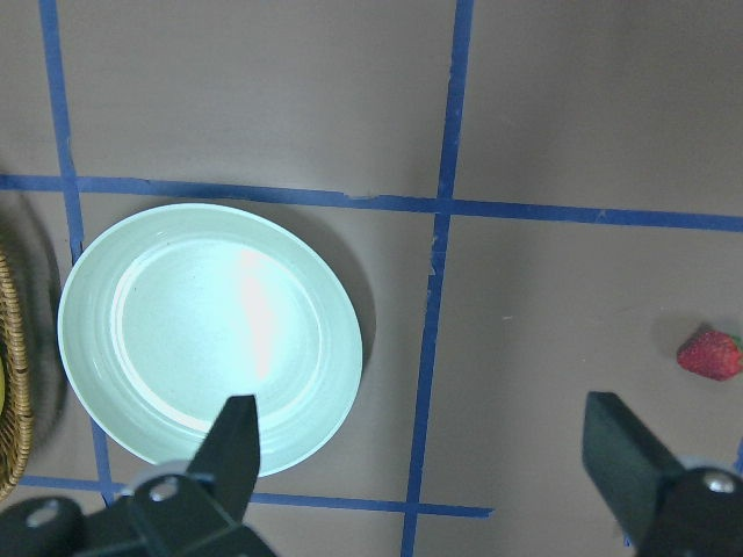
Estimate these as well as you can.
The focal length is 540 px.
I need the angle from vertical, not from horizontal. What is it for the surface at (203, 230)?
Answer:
61°.
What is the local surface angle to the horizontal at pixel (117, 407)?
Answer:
37°.
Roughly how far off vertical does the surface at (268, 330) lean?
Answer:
89°.
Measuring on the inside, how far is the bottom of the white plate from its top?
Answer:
20 mm.
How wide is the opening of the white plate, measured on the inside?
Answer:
186 mm.
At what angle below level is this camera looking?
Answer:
71°.
